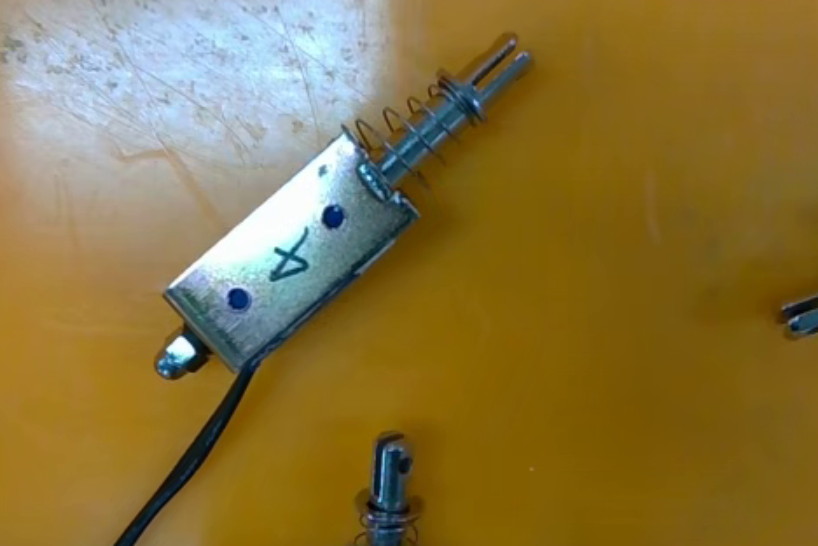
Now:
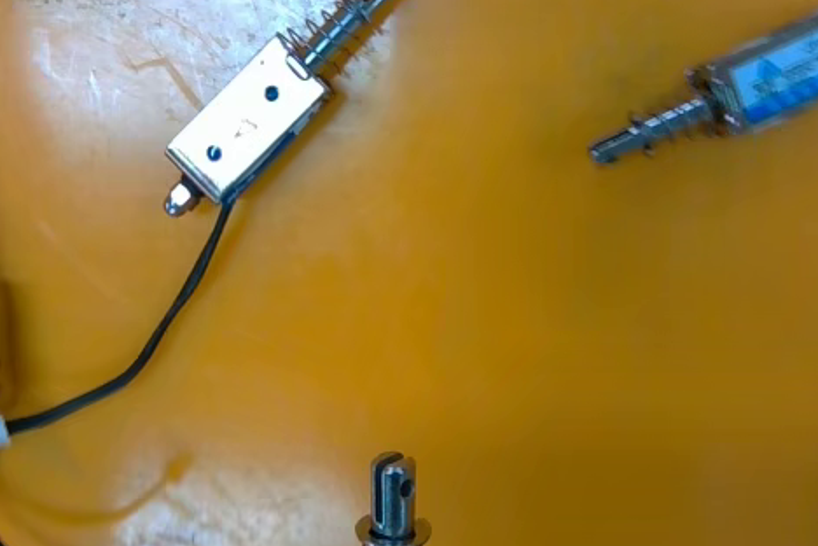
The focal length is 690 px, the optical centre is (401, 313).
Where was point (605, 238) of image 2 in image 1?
[782, 429]
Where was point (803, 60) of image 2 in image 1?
out of view
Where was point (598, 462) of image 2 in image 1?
out of view
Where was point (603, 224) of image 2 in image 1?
[781, 410]
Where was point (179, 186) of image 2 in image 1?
[179, 338]
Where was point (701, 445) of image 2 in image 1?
out of view
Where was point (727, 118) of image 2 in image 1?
out of view
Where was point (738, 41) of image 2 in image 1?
out of view
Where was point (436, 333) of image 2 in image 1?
out of view
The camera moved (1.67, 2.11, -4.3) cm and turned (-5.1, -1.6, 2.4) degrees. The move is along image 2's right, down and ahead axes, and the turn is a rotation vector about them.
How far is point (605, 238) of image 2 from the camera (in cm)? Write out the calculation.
Match in image 1: (782, 429)
Lens distortion: small
Corrected for the turn = (782, 429) rotated by (5.1, 1.6, -2.4) degrees = (807, 351)
Parallax in x = 807 - 605 = 202 px
Pixels from centre = 807 - 401 = 406 px
Depth = (focal length * move right - pixels from centre * move ahead) / parallax = (690 * 1.67 - 406 * (-4.3)) / 202 = (1152.3 - (-1745.8)) / 202 = 2898.1 / 202 = 14.3 cm
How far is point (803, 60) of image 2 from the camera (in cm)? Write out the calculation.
Match in image 1: out of view, so can't triangulate
Depth by eye ≈ 11.5 cm
